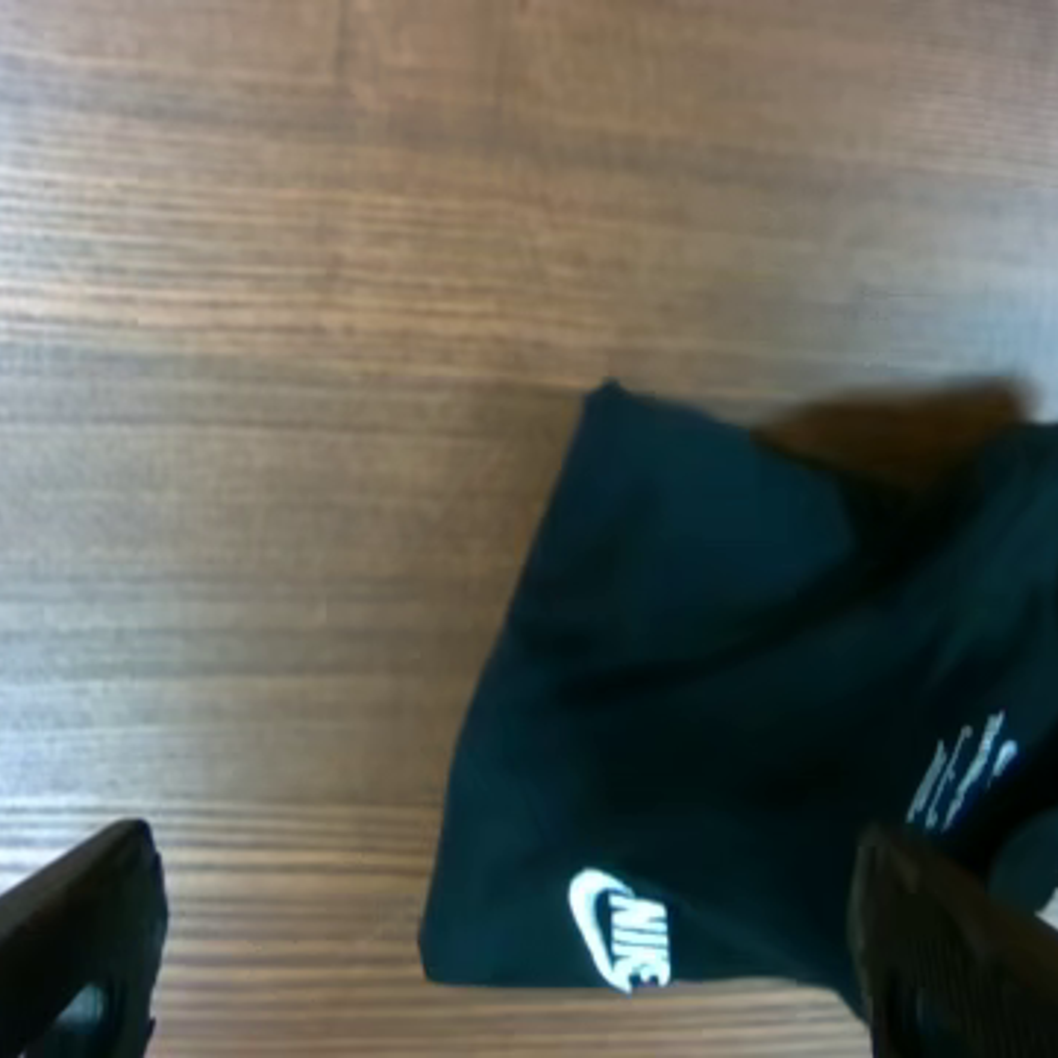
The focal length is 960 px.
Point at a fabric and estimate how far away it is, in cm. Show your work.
Position in the image: (812, 656)
Edges: (827, 986), (860, 479)
Size in the image = √((860 - 827)² + (986 - 479)²) = 508 px
Physical size ≈ 12.9 cm
Distance = focal length · physical size / size in the image = 960 · 12.9 / 508 = 24.4 cm
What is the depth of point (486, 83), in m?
0.21
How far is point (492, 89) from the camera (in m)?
0.22
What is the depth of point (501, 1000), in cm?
29.1
